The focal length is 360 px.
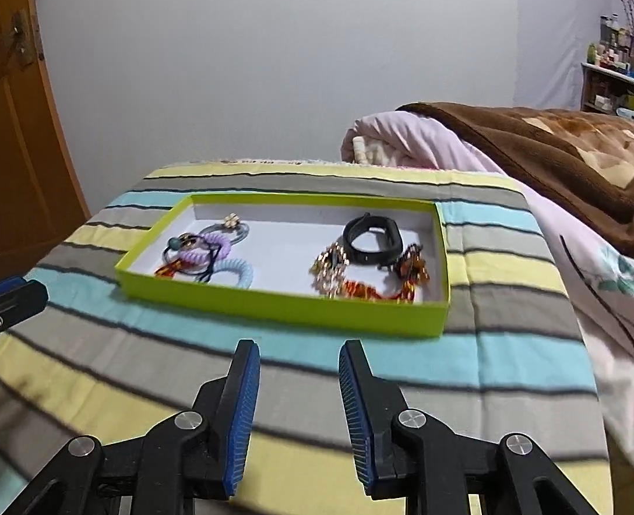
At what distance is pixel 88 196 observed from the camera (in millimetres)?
1276

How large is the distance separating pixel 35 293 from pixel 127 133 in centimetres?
129.5

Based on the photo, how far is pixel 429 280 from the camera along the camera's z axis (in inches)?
11.69

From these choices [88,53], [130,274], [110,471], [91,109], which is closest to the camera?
[110,471]

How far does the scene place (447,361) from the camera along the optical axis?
230 mm

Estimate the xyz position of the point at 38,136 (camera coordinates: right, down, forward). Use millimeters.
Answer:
(-837, -373, 797)

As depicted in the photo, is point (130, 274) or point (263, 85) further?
point (263, 85)

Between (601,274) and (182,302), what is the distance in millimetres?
478

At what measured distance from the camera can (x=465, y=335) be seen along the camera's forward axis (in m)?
0.246

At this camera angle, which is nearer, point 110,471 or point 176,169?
point 110,471

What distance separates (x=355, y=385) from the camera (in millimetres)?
95

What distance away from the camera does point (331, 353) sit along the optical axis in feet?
0.803

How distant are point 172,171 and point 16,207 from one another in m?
0.848

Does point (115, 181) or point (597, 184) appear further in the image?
point (115, 181)

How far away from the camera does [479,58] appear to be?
1.400 m

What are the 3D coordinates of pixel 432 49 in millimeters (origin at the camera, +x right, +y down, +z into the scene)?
(519, -908, 1328)

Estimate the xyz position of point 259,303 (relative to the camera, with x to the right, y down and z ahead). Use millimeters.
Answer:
(-43, 34, 261)

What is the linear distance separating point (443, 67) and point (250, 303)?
1.565 m

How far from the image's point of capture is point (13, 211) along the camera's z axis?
0.904 meters

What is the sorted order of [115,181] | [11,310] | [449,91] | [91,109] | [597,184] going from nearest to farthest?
[11,310] → [597,184] → [91,109] → [115,181] → [449,91]

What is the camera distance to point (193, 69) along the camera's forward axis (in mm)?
1139

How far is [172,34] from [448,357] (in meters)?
1.340

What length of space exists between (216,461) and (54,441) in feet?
0.693
